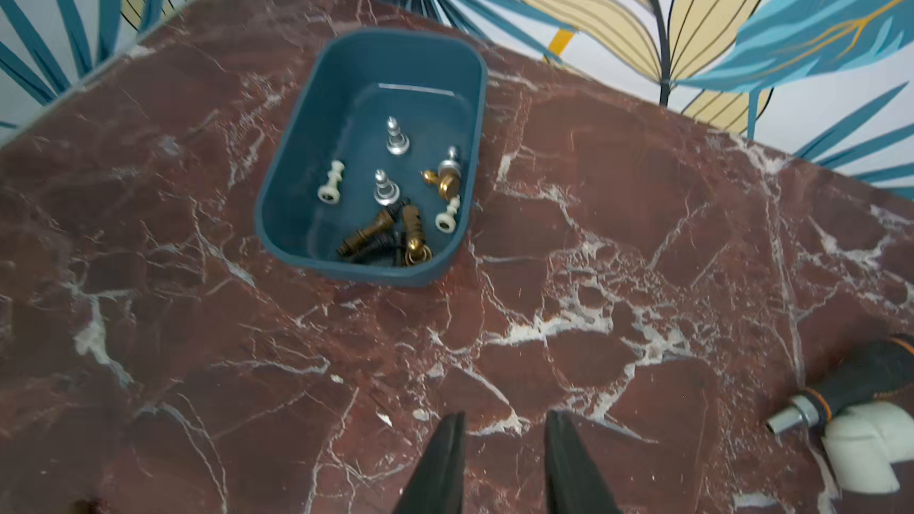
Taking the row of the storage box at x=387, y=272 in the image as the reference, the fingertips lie below it.
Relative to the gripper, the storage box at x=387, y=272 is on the left.
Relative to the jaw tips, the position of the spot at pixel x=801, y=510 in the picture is lower.
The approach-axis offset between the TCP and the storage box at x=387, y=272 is 158 mm.
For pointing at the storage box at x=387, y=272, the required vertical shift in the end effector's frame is down.
